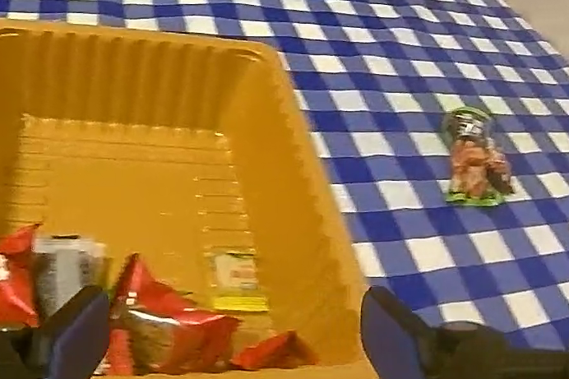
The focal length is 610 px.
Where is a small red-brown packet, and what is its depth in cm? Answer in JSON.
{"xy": [284, 349], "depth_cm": 27.8}
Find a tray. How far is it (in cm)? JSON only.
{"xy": [169, 150], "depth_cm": 43.5}
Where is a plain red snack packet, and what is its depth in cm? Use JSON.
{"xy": [0, 294], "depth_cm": 26.7}
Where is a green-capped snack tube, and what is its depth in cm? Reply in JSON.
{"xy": [480, 168], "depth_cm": 44.6}
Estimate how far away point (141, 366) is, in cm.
28.1
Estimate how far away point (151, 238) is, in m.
0.370
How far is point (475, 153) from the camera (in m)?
0.453
